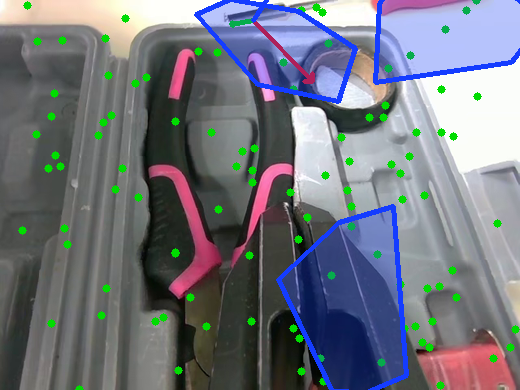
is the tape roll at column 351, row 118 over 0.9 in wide Yes
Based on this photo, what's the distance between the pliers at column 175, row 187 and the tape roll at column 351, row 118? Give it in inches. 2.8 in
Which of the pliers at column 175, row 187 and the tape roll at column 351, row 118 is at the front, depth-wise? The pliers
